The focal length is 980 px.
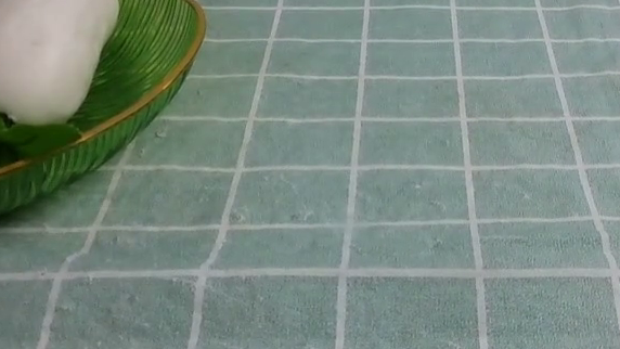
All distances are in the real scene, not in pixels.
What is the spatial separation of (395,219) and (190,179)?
0.089 m

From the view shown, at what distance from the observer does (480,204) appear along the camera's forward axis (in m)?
0.387

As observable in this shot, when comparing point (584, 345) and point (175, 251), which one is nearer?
point (584, 345)

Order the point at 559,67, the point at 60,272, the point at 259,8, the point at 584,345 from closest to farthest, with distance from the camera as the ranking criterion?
the point at 584,345
the point at 60,272
the point at 559,67
the point at 259,8

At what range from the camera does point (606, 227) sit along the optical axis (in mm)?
369

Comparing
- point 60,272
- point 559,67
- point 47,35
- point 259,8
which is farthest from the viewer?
point 259,8

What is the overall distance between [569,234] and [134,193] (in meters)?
0.173

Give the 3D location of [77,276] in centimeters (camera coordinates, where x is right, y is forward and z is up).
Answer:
(-8.2, 36.6, -3.7)

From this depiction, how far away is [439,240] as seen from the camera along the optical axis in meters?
0.370

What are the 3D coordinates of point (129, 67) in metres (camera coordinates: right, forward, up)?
(-0.084, 0.486, 0.051)

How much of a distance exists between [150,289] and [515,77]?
213 mm

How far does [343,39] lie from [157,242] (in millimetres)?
181

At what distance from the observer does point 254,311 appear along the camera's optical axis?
1.128 ft

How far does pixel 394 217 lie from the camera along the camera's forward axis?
38.4 centimetres

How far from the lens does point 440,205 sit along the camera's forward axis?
38.9 cm

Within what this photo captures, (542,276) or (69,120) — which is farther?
(69,120)

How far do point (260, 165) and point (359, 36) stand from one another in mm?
129

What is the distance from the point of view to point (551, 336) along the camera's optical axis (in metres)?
0.322

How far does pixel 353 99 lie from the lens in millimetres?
464

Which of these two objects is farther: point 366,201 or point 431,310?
point 366,201

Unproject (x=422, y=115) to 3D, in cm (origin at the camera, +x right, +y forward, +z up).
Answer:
(5.1, 44.8, 2.7)

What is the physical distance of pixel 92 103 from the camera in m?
0.464

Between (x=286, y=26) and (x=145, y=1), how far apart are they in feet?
0.246
